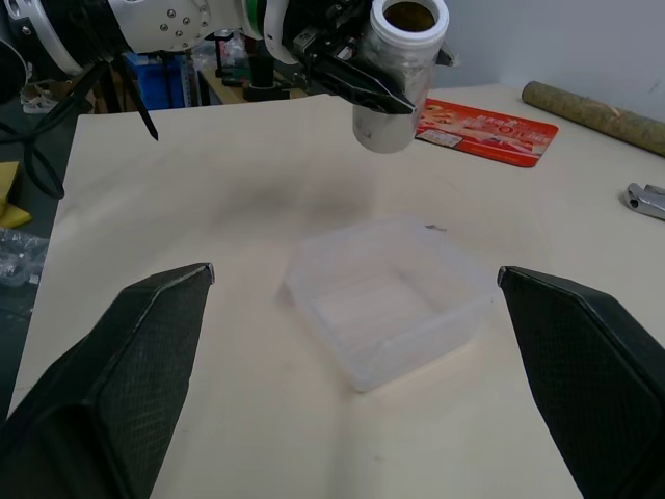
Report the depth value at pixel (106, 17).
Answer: ~27.3 cm
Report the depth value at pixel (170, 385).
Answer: ~7.5 cm
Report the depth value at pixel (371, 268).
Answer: ~33.4 cm
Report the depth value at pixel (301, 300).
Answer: ~29.8 cm
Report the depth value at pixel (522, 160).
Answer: ~54.0 cm
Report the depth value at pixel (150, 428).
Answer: ~6.5 cm
